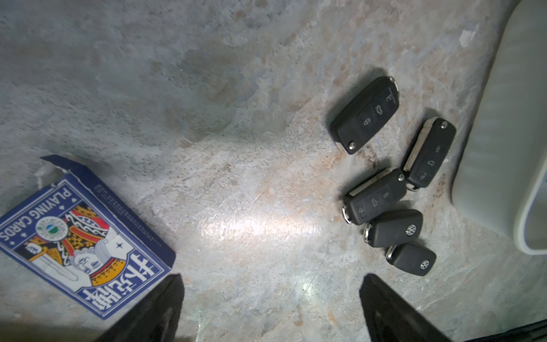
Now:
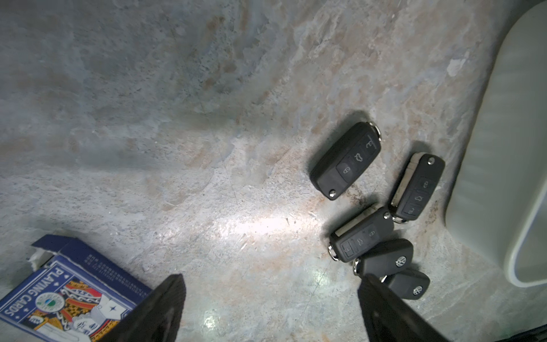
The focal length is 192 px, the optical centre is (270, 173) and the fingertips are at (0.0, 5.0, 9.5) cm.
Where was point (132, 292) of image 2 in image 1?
[140, 232]
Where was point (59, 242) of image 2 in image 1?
[69, 163]
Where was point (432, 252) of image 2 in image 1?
[438, 230]
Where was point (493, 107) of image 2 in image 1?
[500, 77]
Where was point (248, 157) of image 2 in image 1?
[271, 100]
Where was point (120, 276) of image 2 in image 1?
[129, 214]
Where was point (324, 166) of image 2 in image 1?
[346, 115]
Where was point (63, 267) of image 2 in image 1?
[72, 188]
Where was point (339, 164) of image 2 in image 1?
[360, 113]
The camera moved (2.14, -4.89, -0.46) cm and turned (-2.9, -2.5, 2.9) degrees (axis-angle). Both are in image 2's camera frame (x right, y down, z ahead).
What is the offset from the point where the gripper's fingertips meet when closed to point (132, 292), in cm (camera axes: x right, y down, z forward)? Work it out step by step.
Same point in image 1: (140, 232)
Lens distortion: small
Corrected for the turn = (140, 232) rotated by (2.9, 2.5, -2.9) degrees = (156, 226)
Disparity in y = 226 − 292 = -66 px
Pixels from centre = 226 − 173 = 53 px
Depth = (focal length × move down − pixels from centre × move ahead) ÷ disparity = (192 × (-4.89) − 53 × (-0.46)) ÷ (-66) = (-938.88 − (-24.38)) ÷ (-66) = -914.5 ÷ (-66) = 13.9 cm
Right of the camera ≈ -10.0 cm
Down from the camera ≈ 8.1 cm
Offset = (right, down, depth) − fingertips = (-10.0, 8.1, 13.9) − (0.0, 5.0, 9.5) = (-10.0, 3.1, 4.4) cm
Would closing now pinch that exact spot? no
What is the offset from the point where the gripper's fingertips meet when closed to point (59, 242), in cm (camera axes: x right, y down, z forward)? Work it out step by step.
Same point in image 1: (69, 163)
Lens distortion: small
Corrected for the turn = (69, 163) rotated by (2.9, 2.5, -2.9) degrees = (85, 163)
Disparity in y = 163 − 242 = -79 px
Pixels from centre = 163 − 173 = -10 px
Depth = (focal length × move down − pixels from centre × move ahead) ÷ disparity = (192 × (-4.89) − (-10) × (-0.46)) ÷ (-79) = (-938.88 − 4.6) ÷ (-79) = -943.48 ÷ (-79) = 11.9 cm
Right of the camera ≈ -13.1 cm
Down from the camera ≈ 4.0 cm
Offset = (right, down, depth) − fingertips = (-13.1, 4.0, 11.9) − (0.0, 5.0, 9.5) = (-13.1, -1.0, 2.4) cm
Would closing now pinch that exact spot? no
